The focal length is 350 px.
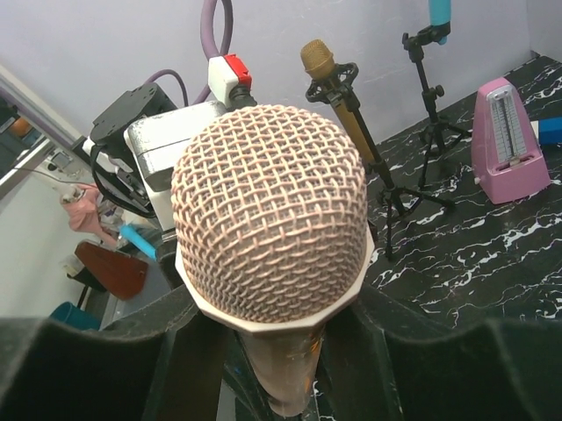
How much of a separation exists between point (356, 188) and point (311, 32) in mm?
756

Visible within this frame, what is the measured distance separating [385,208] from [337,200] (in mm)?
679

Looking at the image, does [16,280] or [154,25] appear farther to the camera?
[16,280]

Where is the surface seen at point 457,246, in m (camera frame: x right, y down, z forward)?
(0.304, 0.055, 0.592)

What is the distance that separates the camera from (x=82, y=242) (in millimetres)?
906

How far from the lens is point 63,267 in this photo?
247.2cm

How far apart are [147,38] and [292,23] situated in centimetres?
30.4

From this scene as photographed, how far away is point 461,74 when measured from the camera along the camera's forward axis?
32.93 inches

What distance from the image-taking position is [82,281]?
2469 millimetres

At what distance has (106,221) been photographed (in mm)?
1509

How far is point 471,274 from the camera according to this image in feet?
1.798

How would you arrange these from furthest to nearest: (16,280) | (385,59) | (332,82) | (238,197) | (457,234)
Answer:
1. (16,280)
2. (385,59)
3. (457,234)
4. (332,82)
5. (238,197)

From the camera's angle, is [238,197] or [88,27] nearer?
[238,197]

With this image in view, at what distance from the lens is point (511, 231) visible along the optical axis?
1.834 ft

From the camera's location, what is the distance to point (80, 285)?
255.9 cm

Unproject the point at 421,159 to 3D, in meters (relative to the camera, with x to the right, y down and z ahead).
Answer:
(0.313, -0.122, 0.764)

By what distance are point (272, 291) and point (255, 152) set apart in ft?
0.113
